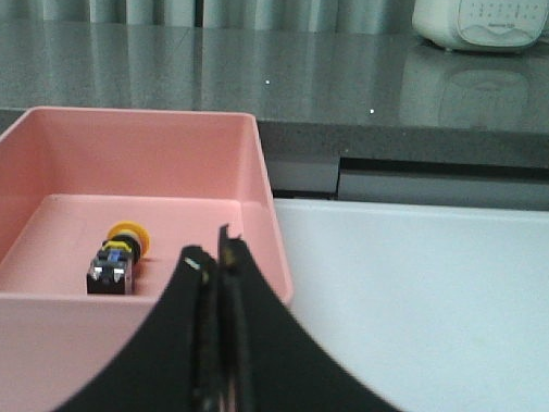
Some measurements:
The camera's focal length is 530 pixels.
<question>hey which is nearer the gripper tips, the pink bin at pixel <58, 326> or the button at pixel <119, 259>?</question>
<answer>pink bin</answer>
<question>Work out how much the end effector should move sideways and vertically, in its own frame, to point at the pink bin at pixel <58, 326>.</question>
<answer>left 3.3 inches, then down 4.9 inches</answer>
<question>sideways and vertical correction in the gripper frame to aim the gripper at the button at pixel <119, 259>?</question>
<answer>left 2.9 inches, then down 6.5 inches</answer>
